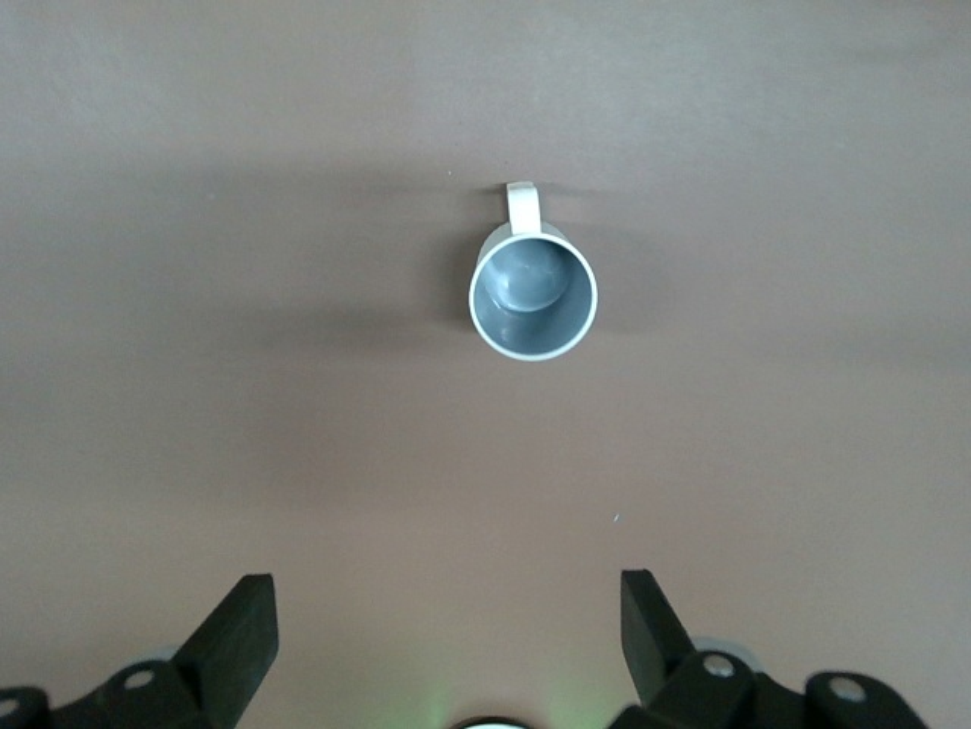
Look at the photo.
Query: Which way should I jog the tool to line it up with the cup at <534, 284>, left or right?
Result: Easy: right.
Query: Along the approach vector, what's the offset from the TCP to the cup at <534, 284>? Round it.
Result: 31 centimeters ahead.
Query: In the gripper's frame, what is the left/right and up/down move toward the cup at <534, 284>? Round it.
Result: Move the gripper 5 centimeters right and 9 centimeters up.
